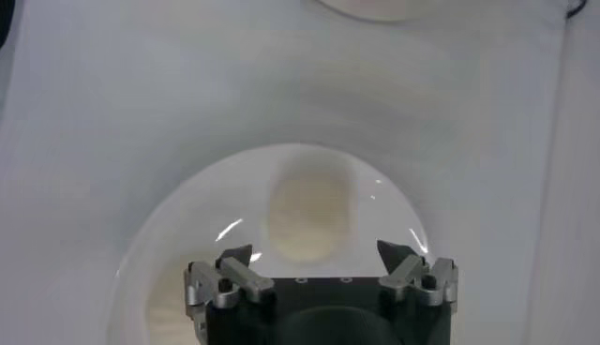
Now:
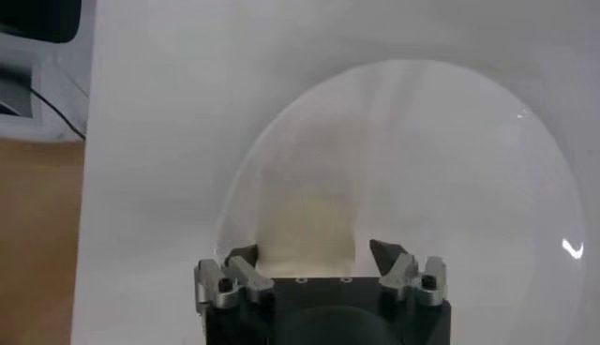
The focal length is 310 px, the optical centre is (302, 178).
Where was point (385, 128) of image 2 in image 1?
[278, 195]
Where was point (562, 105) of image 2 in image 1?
[427, 179]
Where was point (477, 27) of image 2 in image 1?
[362, 114]
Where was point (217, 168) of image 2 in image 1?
[123, 223]
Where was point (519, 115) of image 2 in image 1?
[387, 190]
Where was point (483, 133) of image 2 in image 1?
[359, 202]
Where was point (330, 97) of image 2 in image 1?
[228, 170]
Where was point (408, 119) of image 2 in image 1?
[297, 188]
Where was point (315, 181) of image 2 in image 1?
[213, 238]
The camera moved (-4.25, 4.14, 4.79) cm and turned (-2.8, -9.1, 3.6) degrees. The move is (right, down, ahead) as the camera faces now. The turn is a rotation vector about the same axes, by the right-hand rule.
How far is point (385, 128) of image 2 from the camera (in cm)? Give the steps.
In image 1: (278, 195)
Lens distortion: small
With the camera's turn undone = (278, 195) rotated by (2.8, 9.1, -3.6) degrees = (328, 180)
Disparity in x = 328 − 385 = -57 px
Pixels from centre = 328 − 302 = 26 px
Depth = (focal length × move right − pixels from centre × move ahead) / disparity = (310 × (-4.25) − 26 × 4.79) / (-57) = (-1317.5 − 124.54) / (-57) = -1442.04 / (-57) = 25.3 cm
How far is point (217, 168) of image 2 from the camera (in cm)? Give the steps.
In image 1: (123, 223)
Lens distortion: small
With the camera's turn undone = (123, 223) rotated by (2.8, 9.1, -3.6) degrees = (187, 214)
Disparity in y = 214 − 168 = 46 px
Pixels from centre = 214 − 178 = 36 px
Depth = (focal length × move down − pixels from centre × move ahead) / disparity = (310 × 4.14 − 36 × 4.79) / 46 = (1283.4 − 172.44) / 46 = 1110.96 / 46 = 24.2 cm
